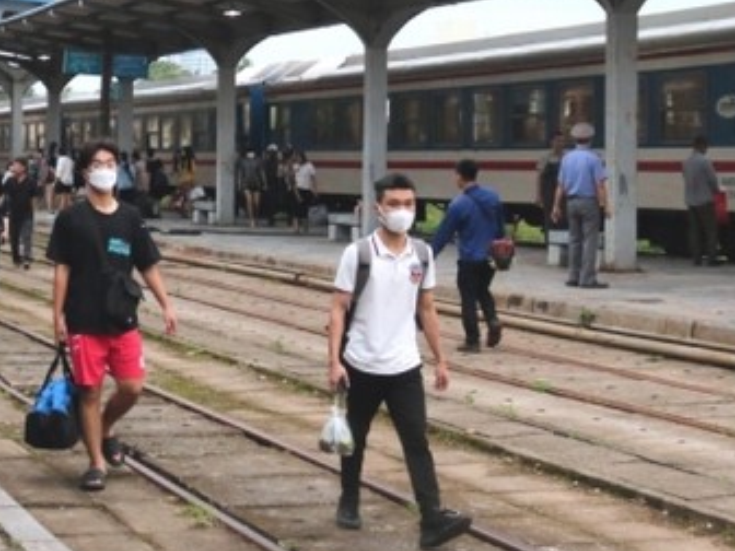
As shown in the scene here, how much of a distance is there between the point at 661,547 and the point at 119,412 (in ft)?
9.93

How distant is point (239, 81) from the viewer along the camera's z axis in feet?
141

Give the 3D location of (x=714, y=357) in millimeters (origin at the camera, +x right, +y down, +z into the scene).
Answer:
(2953, 698, 14426)

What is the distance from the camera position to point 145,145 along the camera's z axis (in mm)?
47099

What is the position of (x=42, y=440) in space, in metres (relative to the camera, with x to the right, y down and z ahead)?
(-1.69, 0.86, 8.73)

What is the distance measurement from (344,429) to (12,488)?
84.7 inches

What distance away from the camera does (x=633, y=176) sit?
73.8 ft

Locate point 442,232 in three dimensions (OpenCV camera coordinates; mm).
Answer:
(635, -360, 14198)

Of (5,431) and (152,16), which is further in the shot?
(152,16)

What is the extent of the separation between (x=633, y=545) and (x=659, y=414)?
3921mm

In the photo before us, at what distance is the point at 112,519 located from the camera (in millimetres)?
8288

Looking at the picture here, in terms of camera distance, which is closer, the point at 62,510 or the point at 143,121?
the point at 62,510

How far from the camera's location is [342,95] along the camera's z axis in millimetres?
36272

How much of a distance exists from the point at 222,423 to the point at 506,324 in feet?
22.5

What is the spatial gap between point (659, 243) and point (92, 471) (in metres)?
19.4

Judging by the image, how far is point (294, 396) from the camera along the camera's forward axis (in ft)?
41.5

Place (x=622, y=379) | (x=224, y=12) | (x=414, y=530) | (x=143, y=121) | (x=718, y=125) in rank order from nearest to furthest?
(x=414, y=530) → (x=622, y=379) → (x=718, y=125) → (x=224, y=12) → (x=143, y=121)

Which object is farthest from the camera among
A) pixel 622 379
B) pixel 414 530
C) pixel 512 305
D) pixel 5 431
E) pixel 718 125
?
pixel 718 125

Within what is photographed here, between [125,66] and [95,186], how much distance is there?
29761 millimetres

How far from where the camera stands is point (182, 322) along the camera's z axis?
1812cm

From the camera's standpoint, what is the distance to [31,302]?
66.3ft

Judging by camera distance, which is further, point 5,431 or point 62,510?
point 5,431

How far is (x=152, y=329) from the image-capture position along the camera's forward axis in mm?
17470
